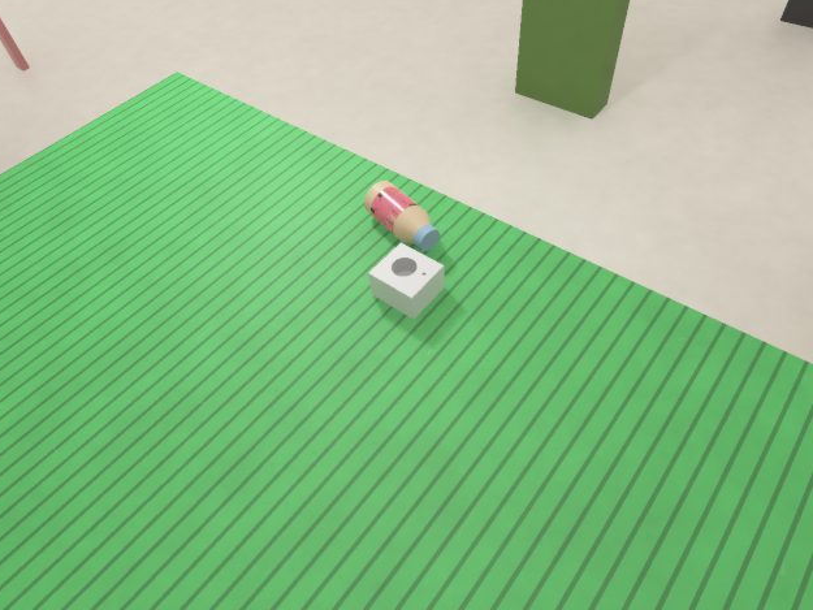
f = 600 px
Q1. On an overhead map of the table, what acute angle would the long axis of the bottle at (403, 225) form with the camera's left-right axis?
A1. about 52°

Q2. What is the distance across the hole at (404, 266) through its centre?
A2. about 3 cm

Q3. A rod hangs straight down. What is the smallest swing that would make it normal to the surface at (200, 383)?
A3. about 0°

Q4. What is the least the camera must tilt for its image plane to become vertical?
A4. about 51°

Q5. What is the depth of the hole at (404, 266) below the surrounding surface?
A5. about 2 cm

